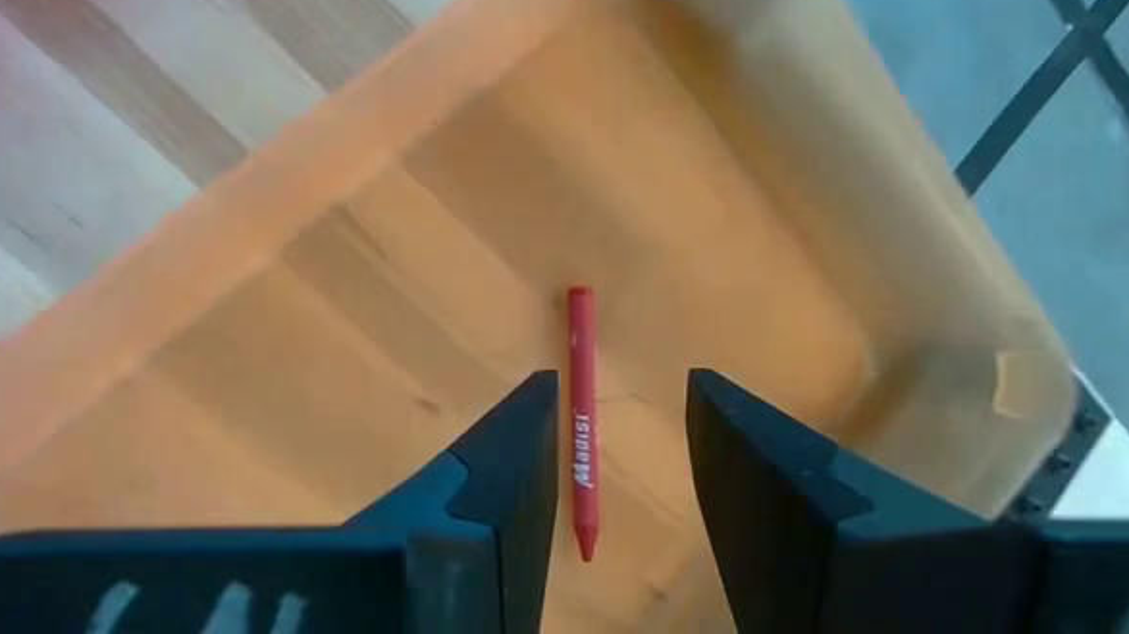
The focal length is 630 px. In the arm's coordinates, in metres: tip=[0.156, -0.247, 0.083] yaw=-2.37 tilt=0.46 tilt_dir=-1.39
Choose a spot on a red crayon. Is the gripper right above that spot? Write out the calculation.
Red crayon: at (580, 293)
Where the gripper would land: (528, 354)
Offset right in the image ≈ 0.017 m
Offset up in the image ≈ 0.019 m
Image right, in the arm's axes = (cos(yaw), sin(yaw)) = (cos(-2.37), sin(-2.37)) = (-0.717, -0.697)
Image up, in the arm's axes = (-sin(yaw), cos(yaw)) = (0.697, -0.717)
Move = offset right × image right + offset up × image up = 0.017 × (-0.717, -0.697) + 0.019 × (0.697, -0.717) = (0.001, -0.025) m
New position = tip + move = (0.156, -0.247) + (0.001, -0.025) = (0.157, -0.272) m
Distance to move = √(0.001² + (-0.025)²) = 0.025 m
Lined up (within 0.02 m)? 0.025 ≥ 0.02, so no
